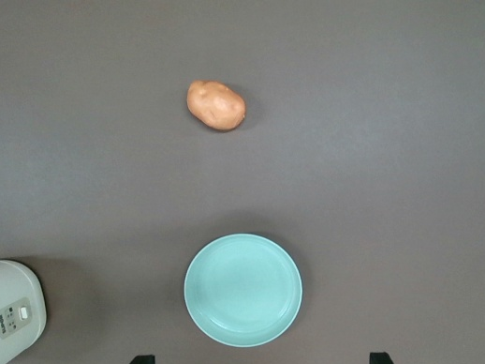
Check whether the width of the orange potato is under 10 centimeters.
yep

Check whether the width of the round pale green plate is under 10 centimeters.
nope

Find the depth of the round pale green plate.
62.8 centimeters

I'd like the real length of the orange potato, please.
9.4 centimeters

